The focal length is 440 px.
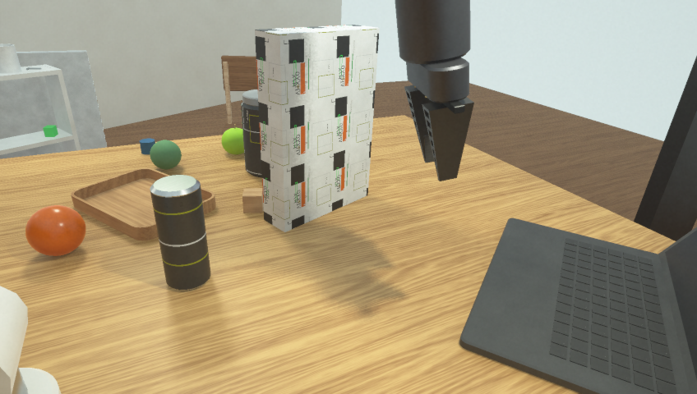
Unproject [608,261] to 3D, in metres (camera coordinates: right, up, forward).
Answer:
(0.361, -0.090, 0.606)

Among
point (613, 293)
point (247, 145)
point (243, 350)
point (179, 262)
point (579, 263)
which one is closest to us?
point (243, 350)

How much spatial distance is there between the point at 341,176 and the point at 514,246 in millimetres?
284

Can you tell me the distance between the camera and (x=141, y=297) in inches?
20.30

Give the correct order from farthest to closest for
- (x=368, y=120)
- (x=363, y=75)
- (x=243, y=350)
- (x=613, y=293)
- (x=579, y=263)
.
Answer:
(x=368, y=120), (x=363, y=75), (x=579, y=263), (x=613, y=293), (x=243, y=350)

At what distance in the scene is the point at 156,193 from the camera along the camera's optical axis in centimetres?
47.1

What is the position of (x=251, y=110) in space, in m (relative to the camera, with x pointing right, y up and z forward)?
(-0.174, 0.155, 0.779)

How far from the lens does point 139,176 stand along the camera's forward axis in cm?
79.9

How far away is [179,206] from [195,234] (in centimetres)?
4.2

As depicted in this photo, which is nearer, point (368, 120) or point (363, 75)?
point (363, 75)

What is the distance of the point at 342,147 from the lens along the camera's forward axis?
692 mm

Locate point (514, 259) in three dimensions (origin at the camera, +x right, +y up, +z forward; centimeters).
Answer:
(22.7, -8.6, 60.0)

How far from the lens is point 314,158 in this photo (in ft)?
2.143

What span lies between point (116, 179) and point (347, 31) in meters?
0.476

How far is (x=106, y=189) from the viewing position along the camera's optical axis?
2.471 feet

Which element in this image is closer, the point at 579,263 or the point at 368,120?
the point at 579,263

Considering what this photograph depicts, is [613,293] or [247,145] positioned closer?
[613,293]

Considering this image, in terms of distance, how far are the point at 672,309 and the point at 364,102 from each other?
1.610ft

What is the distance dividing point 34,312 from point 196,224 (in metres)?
0.202

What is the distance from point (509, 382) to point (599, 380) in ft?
0.277

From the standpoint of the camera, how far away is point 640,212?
6.805ft

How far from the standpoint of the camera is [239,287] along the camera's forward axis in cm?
54.0

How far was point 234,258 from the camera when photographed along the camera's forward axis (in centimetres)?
59.4
